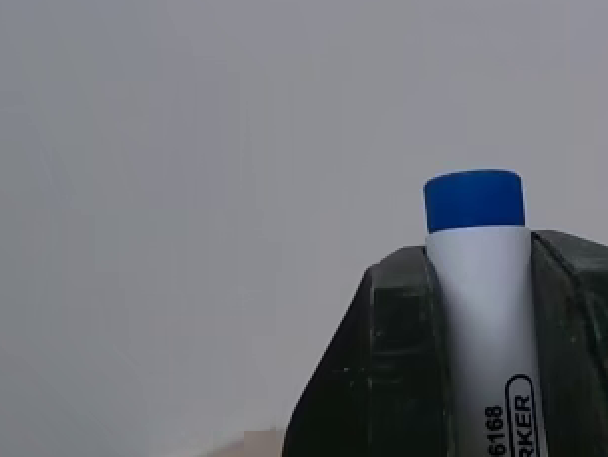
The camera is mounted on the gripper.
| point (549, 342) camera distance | 3.3 in |
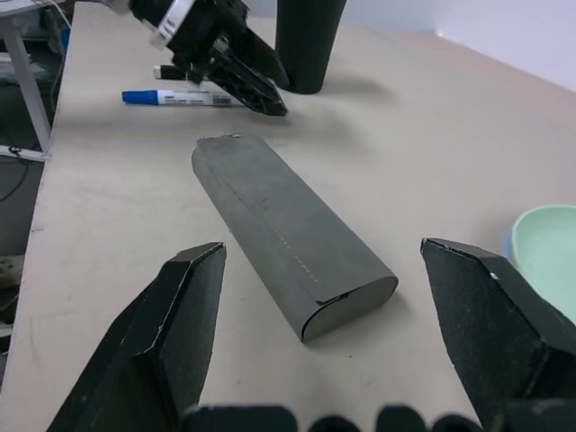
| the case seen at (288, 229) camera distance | 7.2 in |
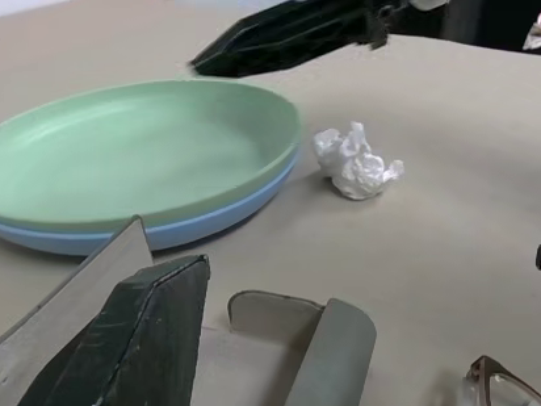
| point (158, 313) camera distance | 3.0 in |
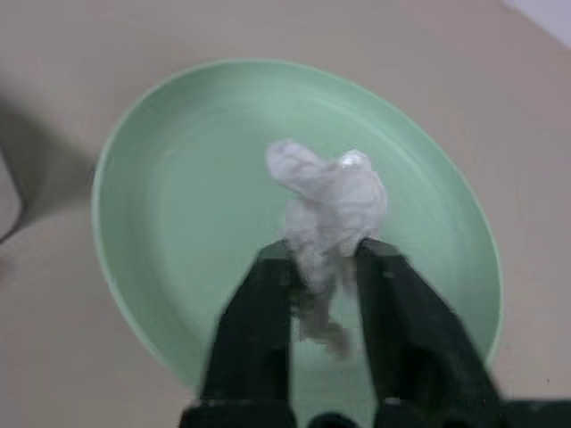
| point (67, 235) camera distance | 5.9 in |
